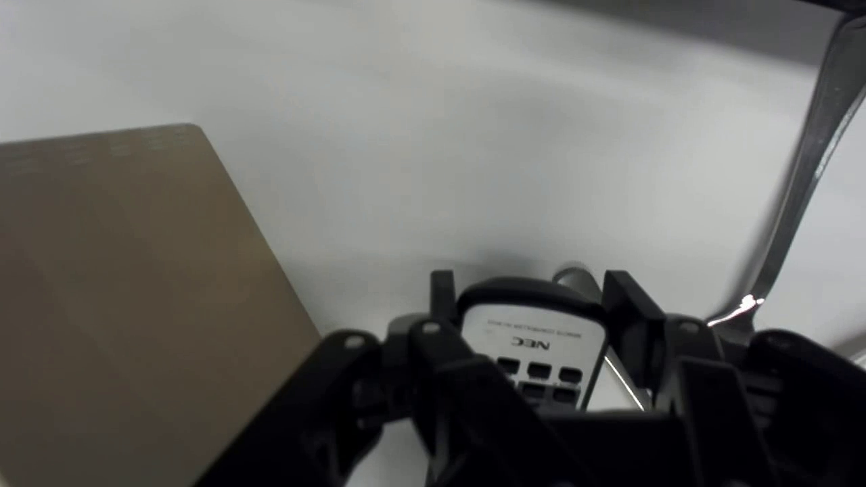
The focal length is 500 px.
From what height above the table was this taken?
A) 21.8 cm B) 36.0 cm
A

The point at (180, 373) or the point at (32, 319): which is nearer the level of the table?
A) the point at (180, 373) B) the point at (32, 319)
A

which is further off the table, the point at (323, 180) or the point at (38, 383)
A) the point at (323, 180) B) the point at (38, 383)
B

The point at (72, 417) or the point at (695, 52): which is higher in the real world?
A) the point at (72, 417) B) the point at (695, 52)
A

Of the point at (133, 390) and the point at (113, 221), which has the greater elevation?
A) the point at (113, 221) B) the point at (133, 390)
B

